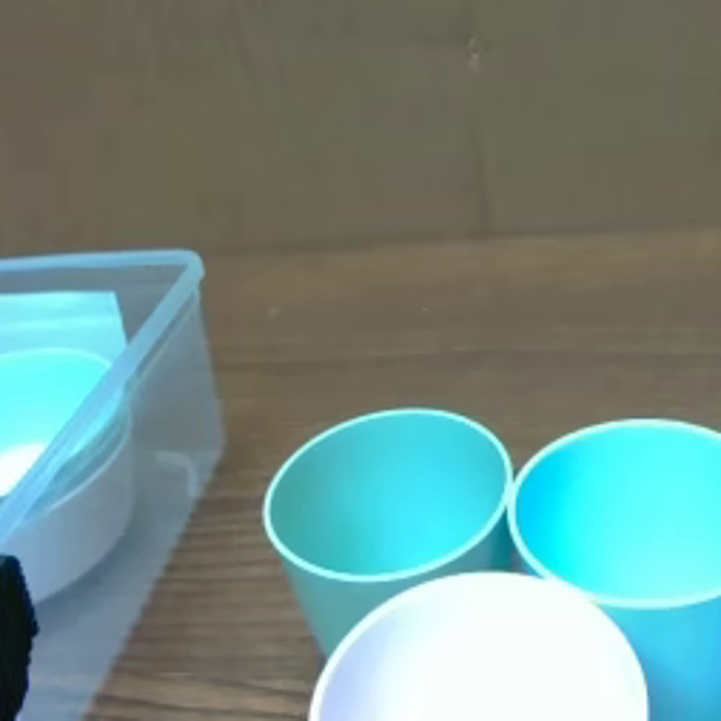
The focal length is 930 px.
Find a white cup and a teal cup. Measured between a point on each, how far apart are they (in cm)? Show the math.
White cup: pixel (480, 688), depth: about 22.3 cm
Teal cup: pixel (651, 517), depth: about 29.6 cm
Gap in the image plane: about 6.1 cm
Depth gap = 29.6 - 22.3 = 7.3 cm
Distance = sqrt(gap in the image plane^2 + depth gap^2) = sqrt(6.1^2 + 7.3^2) = 9.5 cm
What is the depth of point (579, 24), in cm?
56.3
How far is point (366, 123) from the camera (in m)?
0.615
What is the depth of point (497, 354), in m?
0.503
